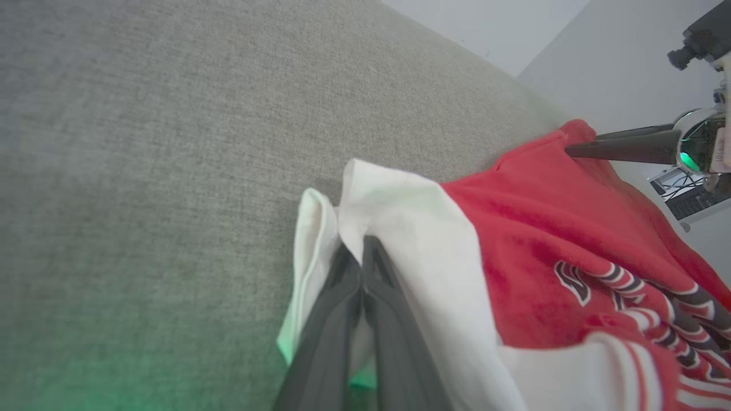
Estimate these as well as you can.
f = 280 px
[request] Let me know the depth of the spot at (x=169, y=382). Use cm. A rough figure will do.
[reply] Depth: 6 cm.
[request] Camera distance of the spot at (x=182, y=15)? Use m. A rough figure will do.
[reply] The depth is 0.12 m.
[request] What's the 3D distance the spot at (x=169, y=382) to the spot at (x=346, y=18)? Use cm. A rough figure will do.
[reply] Best guess: 19 cm.
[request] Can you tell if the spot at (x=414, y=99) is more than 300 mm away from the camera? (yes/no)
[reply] No
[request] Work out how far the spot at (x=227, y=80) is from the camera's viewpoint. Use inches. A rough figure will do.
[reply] The camera is 4 in from the spot at (x=227, y=80).
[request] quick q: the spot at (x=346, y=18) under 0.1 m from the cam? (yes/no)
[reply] No
